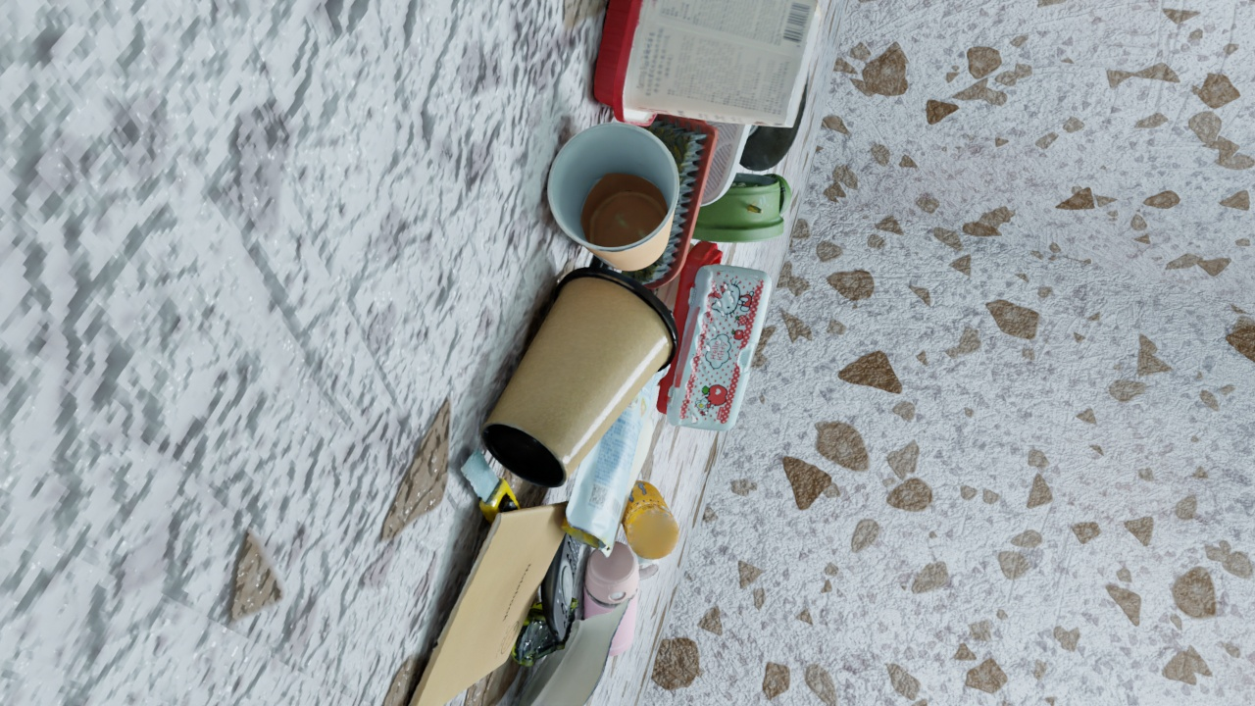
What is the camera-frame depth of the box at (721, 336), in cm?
98.5
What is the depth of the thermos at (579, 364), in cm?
58.0
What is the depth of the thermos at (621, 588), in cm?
108.3
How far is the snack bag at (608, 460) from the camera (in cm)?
74.9
